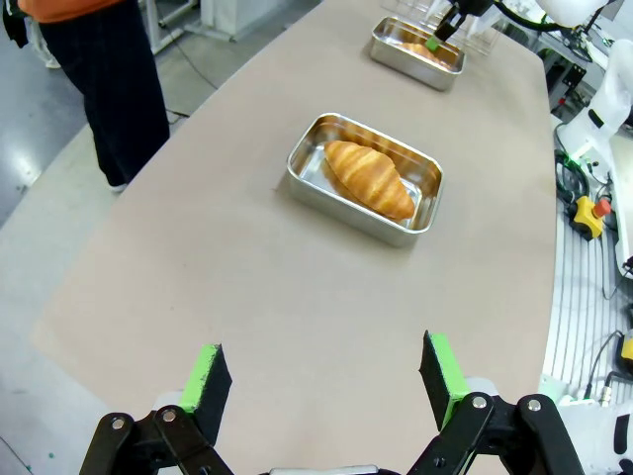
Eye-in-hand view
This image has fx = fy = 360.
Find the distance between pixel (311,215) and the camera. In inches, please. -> It's 17.3 inches away.
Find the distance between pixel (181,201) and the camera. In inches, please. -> It's 16.3 inches away.
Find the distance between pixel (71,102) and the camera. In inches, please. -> It's 56.6 inches away.
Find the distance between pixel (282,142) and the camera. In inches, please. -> It's 19.0 inches away.
